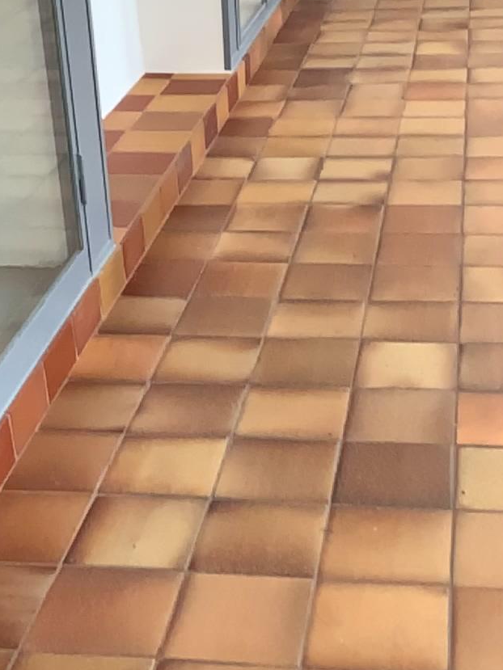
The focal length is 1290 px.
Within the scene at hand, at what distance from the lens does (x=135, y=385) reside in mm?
3116

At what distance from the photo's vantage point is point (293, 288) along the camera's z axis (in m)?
3.60

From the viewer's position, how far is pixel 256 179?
4.40 m

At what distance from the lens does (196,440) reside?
9.44 ft

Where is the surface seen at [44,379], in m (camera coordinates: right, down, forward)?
(-0.50, 0.11, 3.11)

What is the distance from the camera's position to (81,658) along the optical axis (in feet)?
7.27

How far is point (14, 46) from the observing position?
320 cm

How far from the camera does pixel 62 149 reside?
3441mm

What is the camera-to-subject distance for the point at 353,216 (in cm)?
408

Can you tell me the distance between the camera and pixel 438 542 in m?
2.48
